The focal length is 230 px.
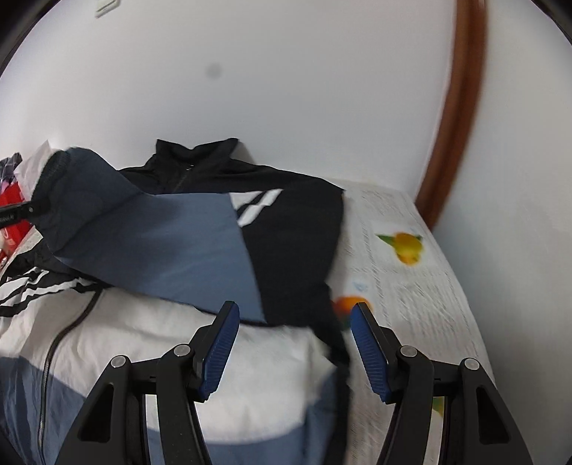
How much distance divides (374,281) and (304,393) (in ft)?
0.58

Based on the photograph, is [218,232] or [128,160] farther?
[128,160]

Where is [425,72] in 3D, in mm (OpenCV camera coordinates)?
(276, -328, 313)

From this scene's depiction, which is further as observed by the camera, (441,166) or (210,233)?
(441,166)

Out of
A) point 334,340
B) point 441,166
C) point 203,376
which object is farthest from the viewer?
point 441,166

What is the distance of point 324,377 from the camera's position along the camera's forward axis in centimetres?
15.8

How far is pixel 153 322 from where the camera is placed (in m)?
0.18

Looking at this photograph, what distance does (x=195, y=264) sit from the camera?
0.823 feet

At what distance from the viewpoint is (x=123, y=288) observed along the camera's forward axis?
0.678 feet

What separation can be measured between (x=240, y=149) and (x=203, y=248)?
27.4 centimetres

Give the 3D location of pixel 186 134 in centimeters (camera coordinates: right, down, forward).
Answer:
(-22.4, -22.2, 44.6)

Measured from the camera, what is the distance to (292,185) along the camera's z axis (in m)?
0.40

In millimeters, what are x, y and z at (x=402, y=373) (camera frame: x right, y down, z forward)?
(38, 46, 58)

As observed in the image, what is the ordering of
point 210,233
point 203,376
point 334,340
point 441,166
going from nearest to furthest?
point 203,376
point 334,340
point 210,233
point 441,166

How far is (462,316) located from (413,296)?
0.09 m

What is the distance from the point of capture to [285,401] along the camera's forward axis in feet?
0.45

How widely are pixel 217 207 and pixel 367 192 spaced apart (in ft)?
1.00

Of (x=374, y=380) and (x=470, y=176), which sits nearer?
(x=374, y=380)

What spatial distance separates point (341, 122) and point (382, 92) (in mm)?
109

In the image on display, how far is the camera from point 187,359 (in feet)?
0.21

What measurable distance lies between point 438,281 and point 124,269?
1.402 ft

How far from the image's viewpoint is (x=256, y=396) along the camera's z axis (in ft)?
0.46

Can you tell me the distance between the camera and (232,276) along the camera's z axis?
0.24 meters
